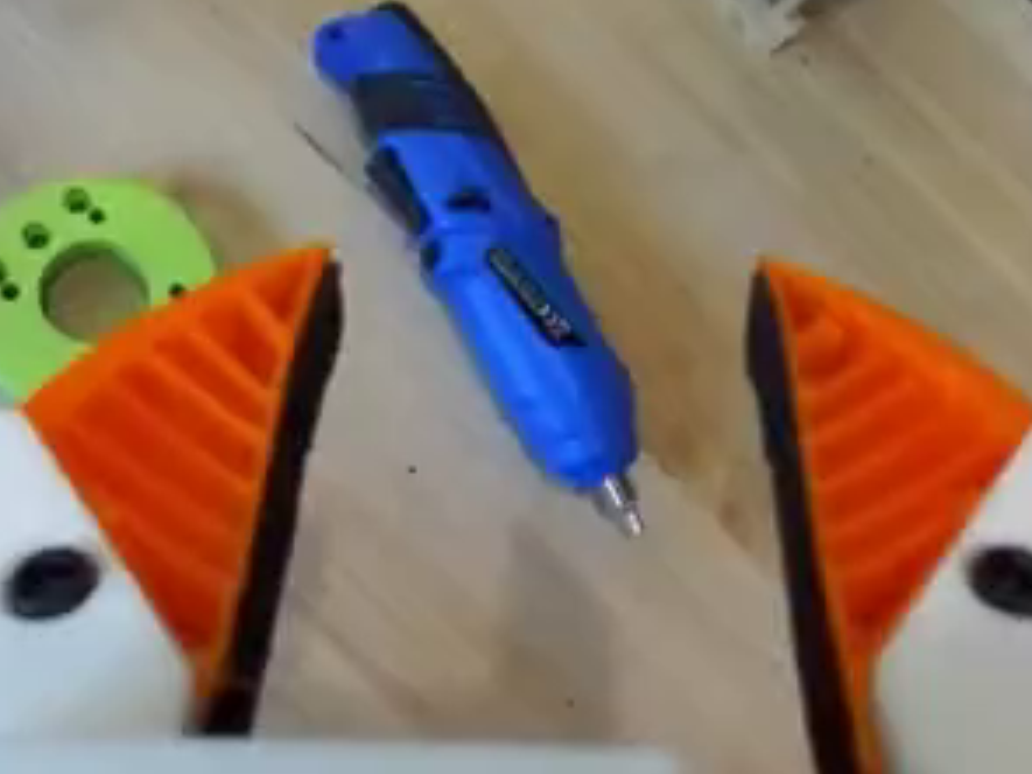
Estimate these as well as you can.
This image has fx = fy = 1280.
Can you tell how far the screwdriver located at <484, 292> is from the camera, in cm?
47
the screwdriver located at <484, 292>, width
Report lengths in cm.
5
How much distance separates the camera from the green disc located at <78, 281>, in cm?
47
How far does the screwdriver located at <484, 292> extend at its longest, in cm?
22
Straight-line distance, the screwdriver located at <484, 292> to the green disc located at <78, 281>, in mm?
149
